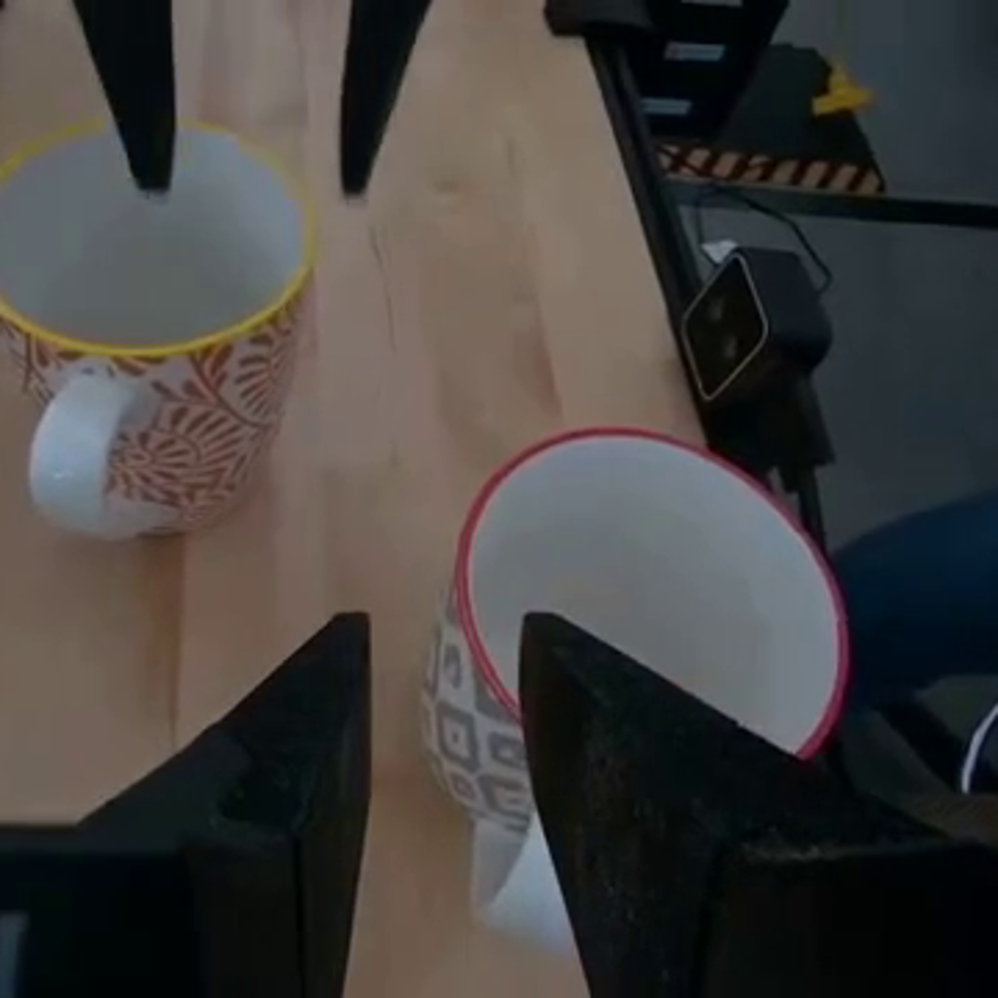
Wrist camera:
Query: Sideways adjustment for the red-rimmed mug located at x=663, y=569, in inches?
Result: Probably 2.2 in right.
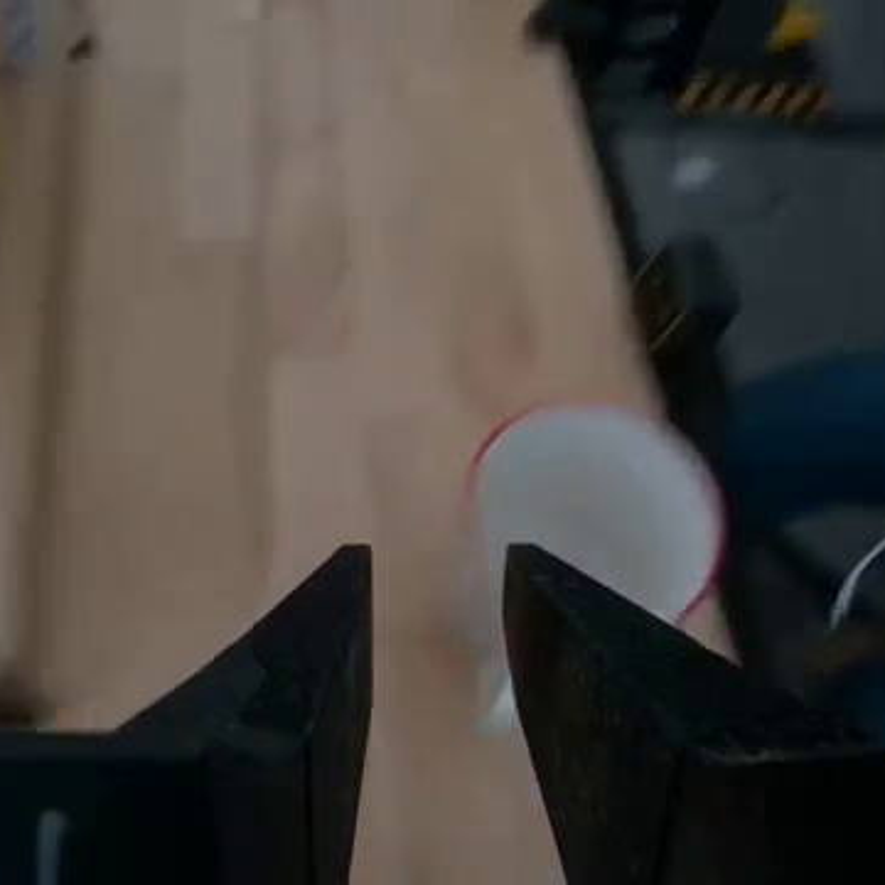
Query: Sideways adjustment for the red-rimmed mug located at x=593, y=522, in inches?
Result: Probably 2.6 in right.
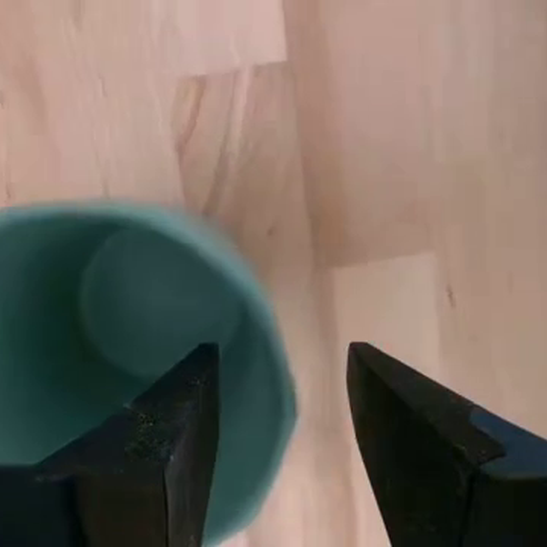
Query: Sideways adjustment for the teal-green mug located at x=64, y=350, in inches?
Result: Probably 2.9 in left.
